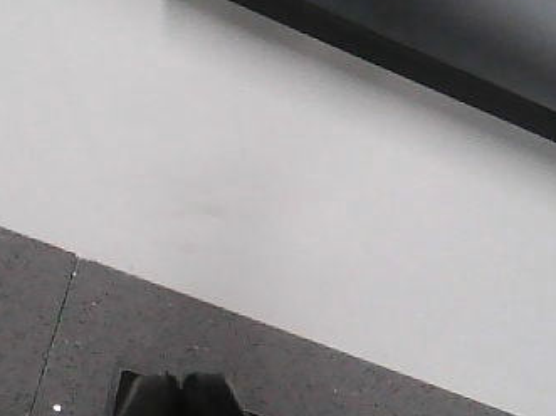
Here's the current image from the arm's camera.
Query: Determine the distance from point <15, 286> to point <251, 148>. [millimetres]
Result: Just about 222 mm.
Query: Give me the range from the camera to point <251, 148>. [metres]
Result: Roughly 0.627 m from the viewpoint.
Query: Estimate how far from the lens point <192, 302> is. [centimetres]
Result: Estimated at 72.9 cm.
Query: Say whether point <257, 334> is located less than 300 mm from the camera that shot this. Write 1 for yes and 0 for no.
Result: 0
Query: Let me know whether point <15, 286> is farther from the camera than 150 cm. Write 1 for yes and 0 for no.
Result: 0
